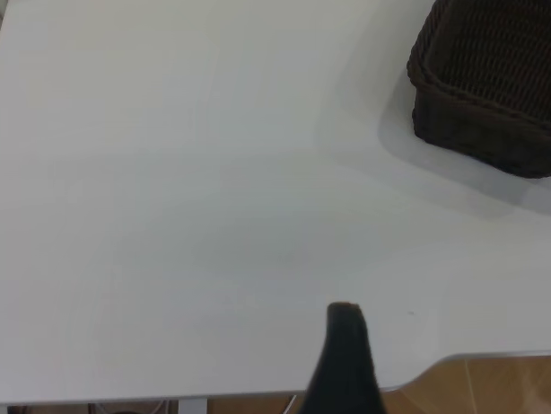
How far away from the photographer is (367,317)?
47.9 centimetres

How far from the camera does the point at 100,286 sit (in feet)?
1.618

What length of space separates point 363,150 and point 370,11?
19.1cm

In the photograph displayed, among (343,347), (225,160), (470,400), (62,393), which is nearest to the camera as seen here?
(343,347)

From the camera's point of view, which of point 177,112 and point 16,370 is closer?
point 16,370

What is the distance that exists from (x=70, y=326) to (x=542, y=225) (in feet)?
1.435

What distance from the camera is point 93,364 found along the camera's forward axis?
0.463m

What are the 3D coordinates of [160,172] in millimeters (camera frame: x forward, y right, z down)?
(546, -114, -34)

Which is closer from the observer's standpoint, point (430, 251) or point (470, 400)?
point (430, 251)

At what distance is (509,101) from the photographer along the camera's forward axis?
56.9 centimetres

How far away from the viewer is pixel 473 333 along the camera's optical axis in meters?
0.472

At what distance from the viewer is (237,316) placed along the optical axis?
48.0 cm

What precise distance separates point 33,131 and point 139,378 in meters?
0.279

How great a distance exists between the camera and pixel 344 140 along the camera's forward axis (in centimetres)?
56.3

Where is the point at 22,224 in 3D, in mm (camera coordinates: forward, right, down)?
(522, -236, 17)

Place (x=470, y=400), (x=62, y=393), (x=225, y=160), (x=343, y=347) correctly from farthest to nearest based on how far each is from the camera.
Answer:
(x=470, y=400), (x=225, y=160), (x=62, y=393), (x=343, y=347)

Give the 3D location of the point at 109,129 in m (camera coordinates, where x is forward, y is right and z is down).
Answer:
(0.570, -0.169, -0.079)

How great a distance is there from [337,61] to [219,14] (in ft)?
0.492

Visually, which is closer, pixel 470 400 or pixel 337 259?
pixel 337 259

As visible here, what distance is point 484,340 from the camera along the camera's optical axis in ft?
1.540

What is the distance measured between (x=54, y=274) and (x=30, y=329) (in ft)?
0.166

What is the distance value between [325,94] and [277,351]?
0.911 ft

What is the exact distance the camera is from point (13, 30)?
0.631 m
